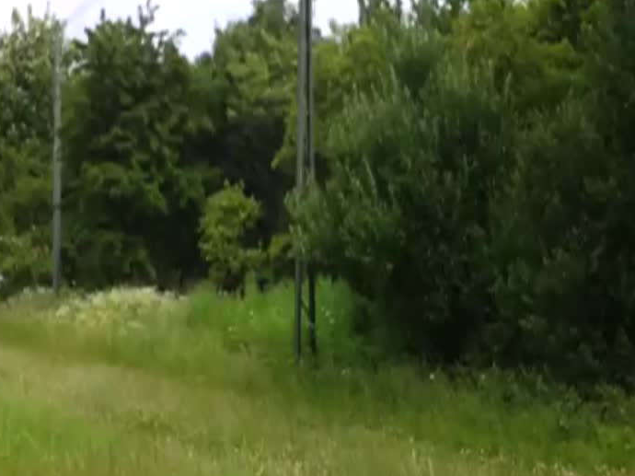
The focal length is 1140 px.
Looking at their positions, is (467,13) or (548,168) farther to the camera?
(467,13)

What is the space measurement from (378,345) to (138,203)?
54.7ft

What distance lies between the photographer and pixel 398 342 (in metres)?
17.2

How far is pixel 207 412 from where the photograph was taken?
14.1m

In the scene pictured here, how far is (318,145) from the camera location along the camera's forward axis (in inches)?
960

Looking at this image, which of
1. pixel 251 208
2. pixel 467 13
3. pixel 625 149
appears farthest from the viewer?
pixel 251 208

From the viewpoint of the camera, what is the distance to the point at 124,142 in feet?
108

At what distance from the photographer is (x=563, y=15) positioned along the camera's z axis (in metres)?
19.5

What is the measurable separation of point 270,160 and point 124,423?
24.4m

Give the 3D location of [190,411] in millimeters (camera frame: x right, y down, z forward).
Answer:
(-1565, 2140, 14094)

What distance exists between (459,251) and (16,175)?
94.7 feet

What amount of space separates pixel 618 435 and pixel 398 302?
18.0ft

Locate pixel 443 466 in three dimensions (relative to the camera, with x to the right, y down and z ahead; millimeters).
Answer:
(1131, 2057, 10332)

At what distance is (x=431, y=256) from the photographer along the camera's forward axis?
1602 centimetres

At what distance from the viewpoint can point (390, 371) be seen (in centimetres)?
1586

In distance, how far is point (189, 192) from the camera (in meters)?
33.5

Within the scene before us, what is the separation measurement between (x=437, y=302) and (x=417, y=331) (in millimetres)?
878

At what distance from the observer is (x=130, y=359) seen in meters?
21.0

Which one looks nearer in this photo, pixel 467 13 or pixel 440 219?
pixel 440 219

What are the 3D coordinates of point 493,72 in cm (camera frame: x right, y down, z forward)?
(273, -257, 1787)

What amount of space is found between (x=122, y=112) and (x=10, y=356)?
13264 mm

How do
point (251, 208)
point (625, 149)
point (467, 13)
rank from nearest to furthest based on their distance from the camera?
point (625, 149), point (467, 13), point (251, 208)
